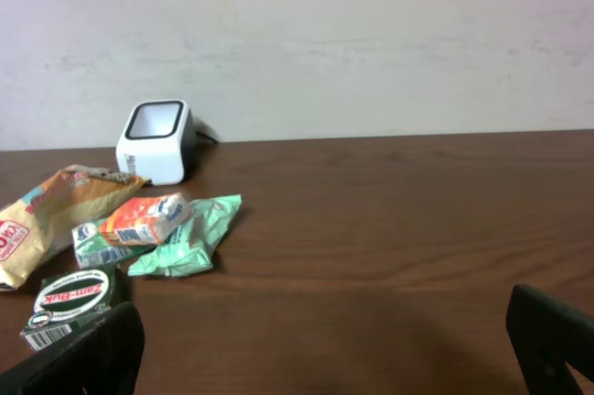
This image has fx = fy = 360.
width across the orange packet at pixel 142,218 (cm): 8.5
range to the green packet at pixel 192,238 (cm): 33.9
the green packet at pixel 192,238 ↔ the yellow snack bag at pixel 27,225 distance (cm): 15.2
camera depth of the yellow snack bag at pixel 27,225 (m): 0.329
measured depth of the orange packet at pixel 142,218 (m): 0.327
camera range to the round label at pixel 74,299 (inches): 11.7
